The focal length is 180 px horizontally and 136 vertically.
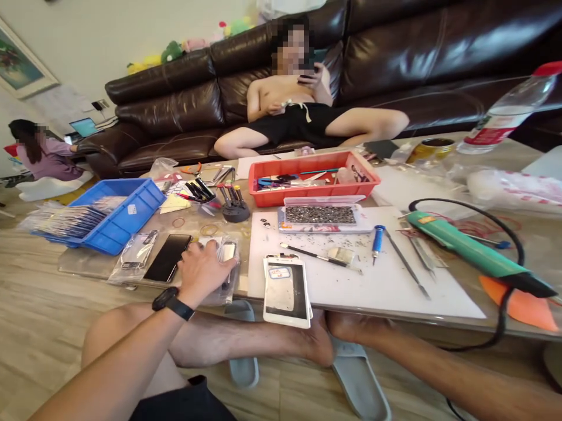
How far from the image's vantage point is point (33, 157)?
3.062ft

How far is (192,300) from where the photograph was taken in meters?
0.254

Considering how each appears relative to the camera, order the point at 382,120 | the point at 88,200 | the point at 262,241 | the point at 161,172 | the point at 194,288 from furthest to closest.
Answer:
1. the point at 382,120
2. the point at 161,172
3. the point at 88,200
4. the point at 262,241
5. the point at 194,288

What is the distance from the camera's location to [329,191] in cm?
51.4

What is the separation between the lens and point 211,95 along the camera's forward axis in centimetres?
118.2

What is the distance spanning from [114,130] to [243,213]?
64.26 inches

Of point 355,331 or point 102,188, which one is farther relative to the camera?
point 102,188

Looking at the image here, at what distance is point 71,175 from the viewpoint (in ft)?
3.913

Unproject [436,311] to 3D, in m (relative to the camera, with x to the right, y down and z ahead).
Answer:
(0.218, 0.200, 0.362)

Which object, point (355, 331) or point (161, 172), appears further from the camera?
point (161, 172)

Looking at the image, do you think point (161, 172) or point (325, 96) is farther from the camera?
point (325, 96)

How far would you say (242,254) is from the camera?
0.422 metres

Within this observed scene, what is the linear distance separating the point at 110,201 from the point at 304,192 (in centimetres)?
63.1

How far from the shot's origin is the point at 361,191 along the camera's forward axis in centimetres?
51.2

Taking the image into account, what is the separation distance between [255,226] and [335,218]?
0.601ft

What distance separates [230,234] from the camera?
0.461m

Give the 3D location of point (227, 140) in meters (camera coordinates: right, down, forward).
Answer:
(-0.252, -0.446, 0.849)

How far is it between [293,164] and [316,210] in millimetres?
241

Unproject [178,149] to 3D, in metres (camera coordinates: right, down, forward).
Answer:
(-0.658, -0.534, 1.062)

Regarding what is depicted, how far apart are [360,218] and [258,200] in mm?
233

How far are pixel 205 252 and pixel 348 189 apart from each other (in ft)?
1.268

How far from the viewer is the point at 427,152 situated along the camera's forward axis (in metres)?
0.599

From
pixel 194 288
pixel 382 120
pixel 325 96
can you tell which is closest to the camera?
pixel 194 288
